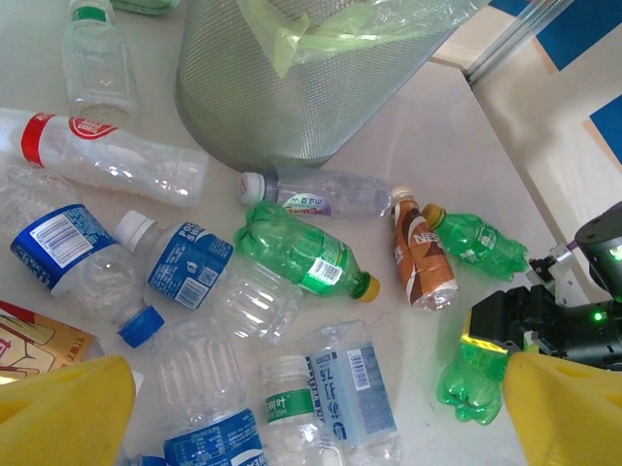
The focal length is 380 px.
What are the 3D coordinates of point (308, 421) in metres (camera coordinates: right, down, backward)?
(-0.002, 0.150, -0.302)

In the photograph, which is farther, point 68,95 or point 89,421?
point 68,95

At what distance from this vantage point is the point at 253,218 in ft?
1.163

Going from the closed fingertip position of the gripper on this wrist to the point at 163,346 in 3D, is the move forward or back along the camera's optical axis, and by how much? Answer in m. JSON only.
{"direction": "forward", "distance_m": 0.176}

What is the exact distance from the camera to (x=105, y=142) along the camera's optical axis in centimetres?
31.4

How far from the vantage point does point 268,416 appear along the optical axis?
1.010 ft

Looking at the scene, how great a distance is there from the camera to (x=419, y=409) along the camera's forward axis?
400mm

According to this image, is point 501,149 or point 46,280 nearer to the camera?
point 46,280

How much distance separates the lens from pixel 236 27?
30.5 centimetres

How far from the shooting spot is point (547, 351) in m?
0.347

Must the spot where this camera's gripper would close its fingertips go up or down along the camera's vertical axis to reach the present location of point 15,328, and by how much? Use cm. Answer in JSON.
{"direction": "down", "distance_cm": 2.4}

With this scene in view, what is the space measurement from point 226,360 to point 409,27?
0.880 feet

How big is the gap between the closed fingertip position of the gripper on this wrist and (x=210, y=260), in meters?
0.221

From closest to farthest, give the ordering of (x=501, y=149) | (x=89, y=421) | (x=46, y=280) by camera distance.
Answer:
(x=89, y=421) → (x=46, y=280) → (x=501, y=149)

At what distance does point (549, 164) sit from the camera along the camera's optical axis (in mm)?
770

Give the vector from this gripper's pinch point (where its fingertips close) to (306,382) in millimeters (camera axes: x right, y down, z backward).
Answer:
(-6, 91, -226)

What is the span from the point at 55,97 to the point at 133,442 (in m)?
0.321

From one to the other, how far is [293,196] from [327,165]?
127 millimetres

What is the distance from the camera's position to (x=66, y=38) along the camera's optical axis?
353 mm

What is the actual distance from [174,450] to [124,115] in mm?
282

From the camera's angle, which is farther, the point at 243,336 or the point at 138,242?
the point at 243,336

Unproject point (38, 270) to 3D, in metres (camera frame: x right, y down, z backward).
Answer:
(-0.191, 0.026, -0.264)

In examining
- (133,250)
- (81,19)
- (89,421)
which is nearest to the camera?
(89,421)

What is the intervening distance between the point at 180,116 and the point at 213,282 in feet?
0.725

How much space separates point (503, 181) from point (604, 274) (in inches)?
17.41

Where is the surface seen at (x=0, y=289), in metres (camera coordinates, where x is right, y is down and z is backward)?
(-0.229, 0.042, -0.279)

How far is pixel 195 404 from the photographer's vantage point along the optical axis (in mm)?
256
